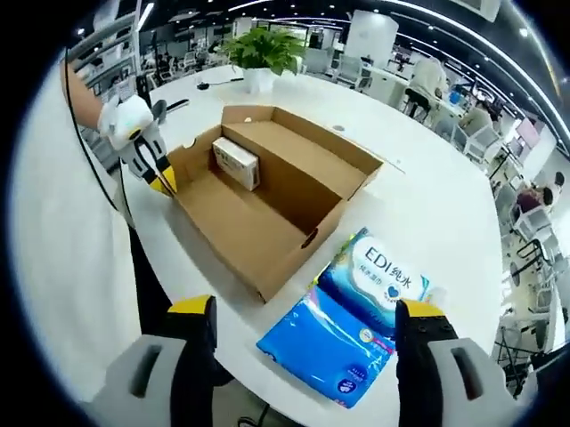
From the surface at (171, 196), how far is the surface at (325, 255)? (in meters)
0.282 meters
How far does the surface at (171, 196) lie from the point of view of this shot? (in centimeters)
27.6 centimeters
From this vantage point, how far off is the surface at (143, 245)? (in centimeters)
25.6 centimeters
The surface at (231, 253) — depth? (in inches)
10.5 inches
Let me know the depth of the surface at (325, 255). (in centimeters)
28.6 centimeters
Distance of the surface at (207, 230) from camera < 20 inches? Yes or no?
Yes
